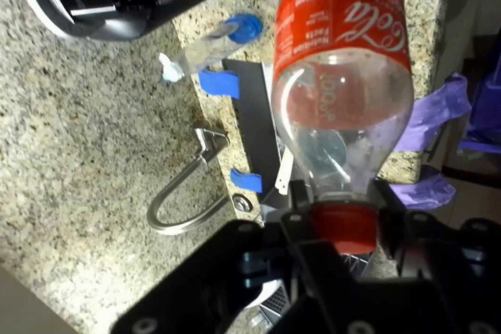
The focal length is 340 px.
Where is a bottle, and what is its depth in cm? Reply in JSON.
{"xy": [236, 33], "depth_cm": 69.7}
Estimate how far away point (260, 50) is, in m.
0.761
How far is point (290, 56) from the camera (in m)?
0.143
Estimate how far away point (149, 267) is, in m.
0.968
